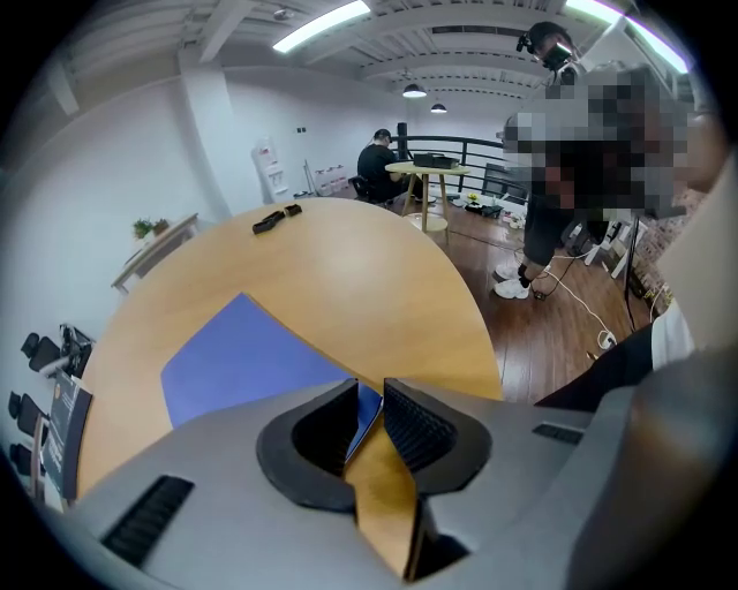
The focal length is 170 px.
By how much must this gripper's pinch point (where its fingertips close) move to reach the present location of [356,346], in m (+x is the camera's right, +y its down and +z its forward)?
(-0.019, -0.011, 0.028)

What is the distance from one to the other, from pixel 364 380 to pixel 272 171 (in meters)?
3.160

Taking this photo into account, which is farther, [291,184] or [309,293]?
[291,184]

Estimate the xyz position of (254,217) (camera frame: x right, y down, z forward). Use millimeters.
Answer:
(-367, -246, 465)

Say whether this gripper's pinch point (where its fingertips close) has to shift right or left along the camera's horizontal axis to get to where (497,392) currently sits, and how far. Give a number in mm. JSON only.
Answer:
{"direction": "right", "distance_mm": 82}

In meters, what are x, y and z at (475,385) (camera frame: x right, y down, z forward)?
(0.075, 0.065, 0.105)

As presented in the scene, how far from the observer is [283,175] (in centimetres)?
225.3

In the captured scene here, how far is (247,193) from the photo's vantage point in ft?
6.678

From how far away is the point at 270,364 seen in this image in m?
0.129

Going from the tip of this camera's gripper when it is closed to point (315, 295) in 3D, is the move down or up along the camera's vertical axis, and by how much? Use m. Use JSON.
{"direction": "up", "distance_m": 0.052}

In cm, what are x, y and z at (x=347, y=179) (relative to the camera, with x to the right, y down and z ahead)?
(-54.4, -278.2, 371.8)

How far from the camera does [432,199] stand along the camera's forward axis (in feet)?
7.756

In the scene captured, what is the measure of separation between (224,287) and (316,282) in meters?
0.160

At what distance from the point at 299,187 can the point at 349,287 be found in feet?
11.925

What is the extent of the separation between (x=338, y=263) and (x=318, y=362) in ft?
0.433

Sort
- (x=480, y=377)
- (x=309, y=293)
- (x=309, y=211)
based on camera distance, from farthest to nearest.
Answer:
(x=309, y=211) → (x=309, y=293) → (x=480, y=377)

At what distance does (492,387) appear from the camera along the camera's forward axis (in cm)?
10.1

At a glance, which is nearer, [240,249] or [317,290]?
[317,290]

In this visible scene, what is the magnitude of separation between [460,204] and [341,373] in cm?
275.6

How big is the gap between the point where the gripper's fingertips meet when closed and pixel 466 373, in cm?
6.3

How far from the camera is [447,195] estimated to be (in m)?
2.353

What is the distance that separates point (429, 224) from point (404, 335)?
1.392 metres

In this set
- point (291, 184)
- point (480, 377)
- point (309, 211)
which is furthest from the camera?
point (291, 184)

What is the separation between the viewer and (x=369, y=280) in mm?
191

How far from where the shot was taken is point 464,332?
0.442 feet

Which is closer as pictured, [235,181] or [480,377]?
[480,377]

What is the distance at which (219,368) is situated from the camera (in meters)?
0.128
